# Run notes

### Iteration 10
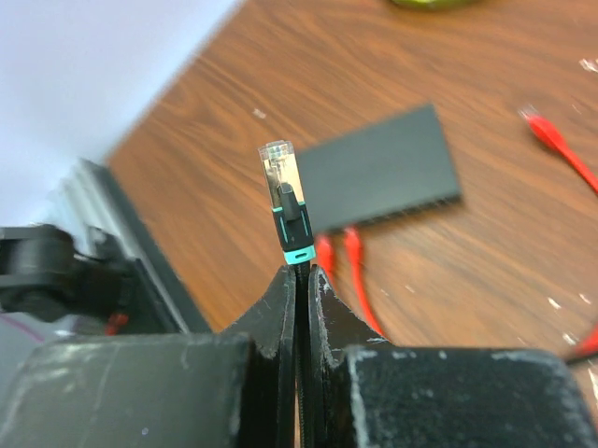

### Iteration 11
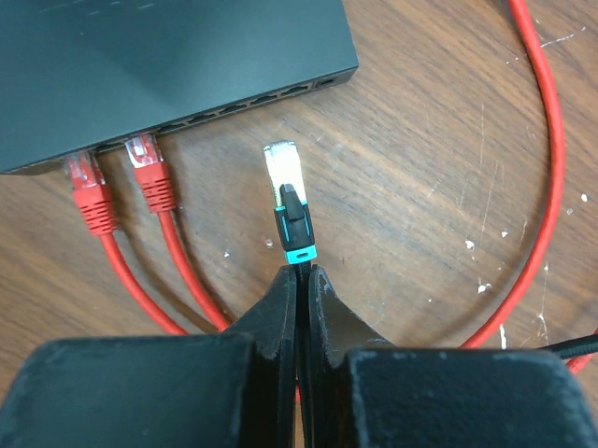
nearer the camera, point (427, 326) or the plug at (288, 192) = plug at (288, 192)
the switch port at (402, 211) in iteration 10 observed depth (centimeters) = 32.5
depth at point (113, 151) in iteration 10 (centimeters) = 61.6
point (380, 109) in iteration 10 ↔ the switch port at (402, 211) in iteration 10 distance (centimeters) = 13.7
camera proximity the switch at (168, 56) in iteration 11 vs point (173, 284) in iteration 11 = switch at (168, 56) in iteration 11
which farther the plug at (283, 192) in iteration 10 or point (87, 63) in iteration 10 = point (87, 63) in iteration 10
